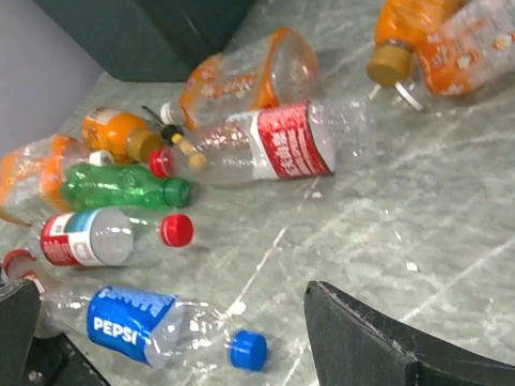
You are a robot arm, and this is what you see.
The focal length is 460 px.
If the camera were rotated 180 degrees about its viewing axis, would the green bottle at pixel (x=112, y=185) appear to the left of the gripper?
no
If a plan requires the green bottle at pixel (x=112, y=185) to be right of the gripper in the camera view, is that requirement met?
no
